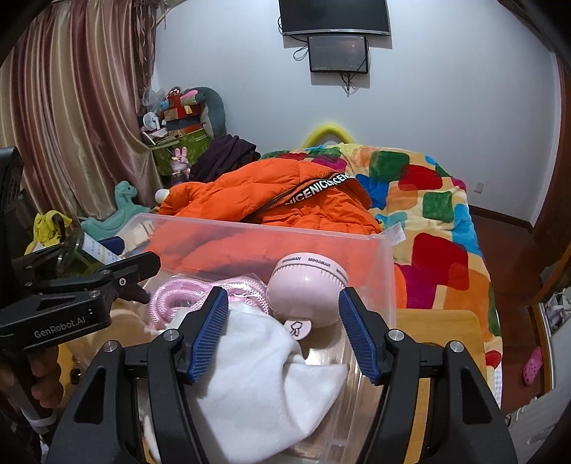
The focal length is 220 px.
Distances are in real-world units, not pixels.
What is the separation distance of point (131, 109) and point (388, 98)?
80.33 inches

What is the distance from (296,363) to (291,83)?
1.721m

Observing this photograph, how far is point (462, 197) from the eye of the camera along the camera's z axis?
46.4 cm

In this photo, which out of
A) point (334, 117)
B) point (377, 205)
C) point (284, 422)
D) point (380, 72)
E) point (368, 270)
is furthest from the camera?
point (334, 117)

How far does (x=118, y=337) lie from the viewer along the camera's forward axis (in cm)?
11.6

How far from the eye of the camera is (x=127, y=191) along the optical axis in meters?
1.456

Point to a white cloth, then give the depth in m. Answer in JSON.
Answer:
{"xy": [257, 374], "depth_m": 0.085}

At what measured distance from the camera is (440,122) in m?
1.117

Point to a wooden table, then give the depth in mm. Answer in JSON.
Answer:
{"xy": [439, 321], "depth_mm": 165}

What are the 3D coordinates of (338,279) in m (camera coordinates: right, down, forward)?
(0.039, 0.029, 0.146)

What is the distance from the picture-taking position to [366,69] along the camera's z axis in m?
1.049

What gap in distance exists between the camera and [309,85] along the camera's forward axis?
1311mm

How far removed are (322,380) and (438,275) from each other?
42.5 centimetres

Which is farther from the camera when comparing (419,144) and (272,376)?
(419,144)

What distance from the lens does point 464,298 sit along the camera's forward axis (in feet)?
1.043

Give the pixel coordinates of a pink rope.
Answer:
(171, 296)

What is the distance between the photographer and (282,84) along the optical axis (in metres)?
1.357

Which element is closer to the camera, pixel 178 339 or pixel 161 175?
pixel 178 339

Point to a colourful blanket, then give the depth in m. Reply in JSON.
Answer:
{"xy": [428, 199], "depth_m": 0.519}

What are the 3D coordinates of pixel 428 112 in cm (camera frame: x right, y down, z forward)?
(104.0, -87.7, 111.5)

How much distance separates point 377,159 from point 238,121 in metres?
1.324
